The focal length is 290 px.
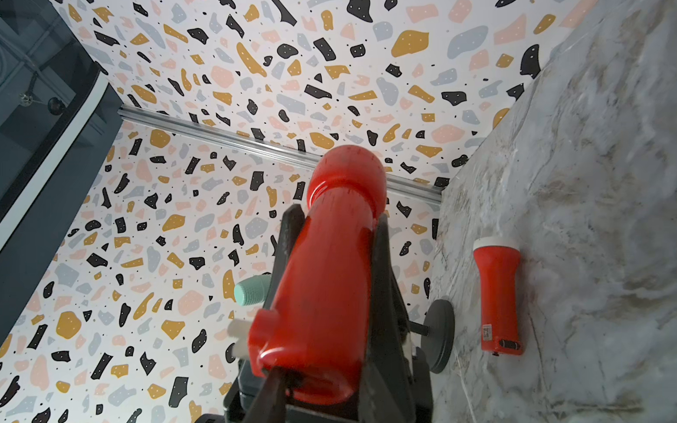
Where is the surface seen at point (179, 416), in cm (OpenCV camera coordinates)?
(-34.4, 41.3, 61.0)

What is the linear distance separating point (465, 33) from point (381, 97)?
0.576 feet

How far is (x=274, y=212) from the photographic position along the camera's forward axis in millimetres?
780

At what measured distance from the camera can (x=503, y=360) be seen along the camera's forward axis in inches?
13.14

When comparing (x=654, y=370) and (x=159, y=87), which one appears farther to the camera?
(x=159, y=87)

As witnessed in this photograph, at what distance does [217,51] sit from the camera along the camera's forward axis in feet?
1.916

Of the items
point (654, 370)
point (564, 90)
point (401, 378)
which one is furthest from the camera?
point (564, 90)

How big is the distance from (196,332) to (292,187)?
0.411m

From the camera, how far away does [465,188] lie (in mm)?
583

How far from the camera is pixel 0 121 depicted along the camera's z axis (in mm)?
1711

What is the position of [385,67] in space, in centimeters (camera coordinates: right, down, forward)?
(8.0, -23.6, 52.0)

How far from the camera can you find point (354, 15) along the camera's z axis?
456 millimetres

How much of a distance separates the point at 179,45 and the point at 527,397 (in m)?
0.772

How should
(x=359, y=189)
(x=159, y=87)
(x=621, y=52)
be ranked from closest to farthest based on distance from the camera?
(x=359, y=189) → (x=621, y=52) → (x=159, y=87)

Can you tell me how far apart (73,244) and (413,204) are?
0.915 m

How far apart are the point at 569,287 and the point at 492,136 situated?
324mm

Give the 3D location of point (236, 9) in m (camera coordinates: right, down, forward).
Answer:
(-0.177, -0.324, 0.495)

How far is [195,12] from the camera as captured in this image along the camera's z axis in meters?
0.519

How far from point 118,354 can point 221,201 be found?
411 millimetres

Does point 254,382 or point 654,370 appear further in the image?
point 654,370

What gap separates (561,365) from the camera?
256 millimetres

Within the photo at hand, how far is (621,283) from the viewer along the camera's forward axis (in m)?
0.223

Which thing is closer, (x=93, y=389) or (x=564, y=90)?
(x=564, y=90)
